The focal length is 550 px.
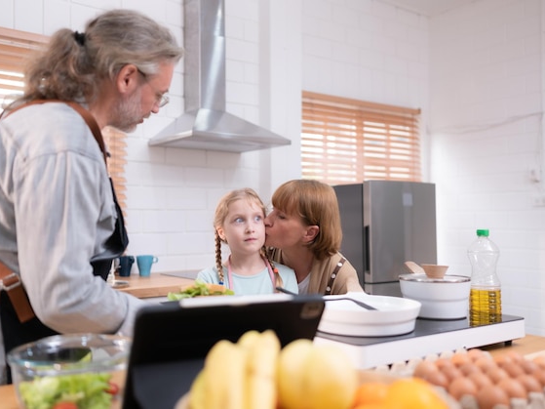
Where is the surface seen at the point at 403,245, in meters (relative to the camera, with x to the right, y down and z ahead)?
(0.88, 0.28, 3.75)

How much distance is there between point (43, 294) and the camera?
951 mm

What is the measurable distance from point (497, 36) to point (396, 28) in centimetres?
83

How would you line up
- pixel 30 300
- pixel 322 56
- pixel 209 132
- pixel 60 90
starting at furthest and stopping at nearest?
pixel 322 56
pixel 209 132
pixel 60 90
pixel 30 300

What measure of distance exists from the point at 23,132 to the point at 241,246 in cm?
114

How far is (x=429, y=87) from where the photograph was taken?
499 cm

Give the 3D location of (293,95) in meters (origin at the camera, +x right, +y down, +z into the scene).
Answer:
(0.15, -0.76, 3.84)

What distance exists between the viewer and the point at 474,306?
1.62 m

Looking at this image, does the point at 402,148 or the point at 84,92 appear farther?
the point at 402,148

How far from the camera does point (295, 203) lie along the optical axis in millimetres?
2141

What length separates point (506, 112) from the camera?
428 cm

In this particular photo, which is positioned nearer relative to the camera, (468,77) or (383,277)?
(383,277)

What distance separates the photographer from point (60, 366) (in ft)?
2.38

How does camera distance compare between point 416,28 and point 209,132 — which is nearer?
point 209,132

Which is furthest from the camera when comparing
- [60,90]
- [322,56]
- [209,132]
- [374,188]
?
[322,56]

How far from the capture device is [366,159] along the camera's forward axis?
180 inches

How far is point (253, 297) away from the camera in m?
0.72

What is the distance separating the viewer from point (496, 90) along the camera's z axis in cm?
437

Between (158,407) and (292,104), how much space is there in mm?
3335

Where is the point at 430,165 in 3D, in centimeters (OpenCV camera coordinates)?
(141, -35, 495)

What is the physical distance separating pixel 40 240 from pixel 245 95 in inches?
115

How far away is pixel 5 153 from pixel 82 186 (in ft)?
0.69

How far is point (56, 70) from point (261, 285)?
1.15 meters
